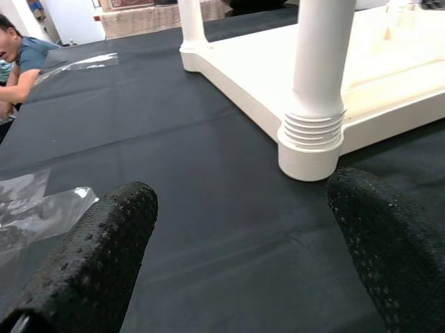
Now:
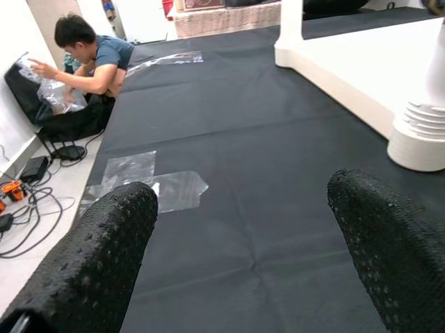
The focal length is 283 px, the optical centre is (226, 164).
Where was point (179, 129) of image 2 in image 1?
[80, 141]
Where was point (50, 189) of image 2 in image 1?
out of view
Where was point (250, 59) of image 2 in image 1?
[169, 59]
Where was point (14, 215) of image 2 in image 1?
out of view
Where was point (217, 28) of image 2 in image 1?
[149, 27]
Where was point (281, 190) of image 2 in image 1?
[174, 198]
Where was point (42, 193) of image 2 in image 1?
out of view
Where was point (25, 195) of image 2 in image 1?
out of view
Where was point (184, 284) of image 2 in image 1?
hidden
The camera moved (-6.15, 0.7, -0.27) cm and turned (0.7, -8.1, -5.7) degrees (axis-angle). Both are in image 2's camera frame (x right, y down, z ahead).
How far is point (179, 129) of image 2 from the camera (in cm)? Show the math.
Same point in image 1: (80, 141)
Lens distortion: small
Corrected for the turn = (80, 141) rotated by (-0.7, 8.1, 5.7) degrees = (130, 134)
Disparity in x = 130 - 179 = -49 px
Pixels from centre = 130 - 226 = -96 px
Depth = (focal length * move right - pixels from centre * move ahead) / disparity = (283 * (-6.15) - (-96) * (-0.27)) / (-49) = (-1740.45 - 25.92) / (-49) = -1766.37 / (-49) = 36.0 cm
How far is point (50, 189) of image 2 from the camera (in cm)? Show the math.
Same point in image 1: out of view, so can't triangulate
Depth ~ 140.9 cm
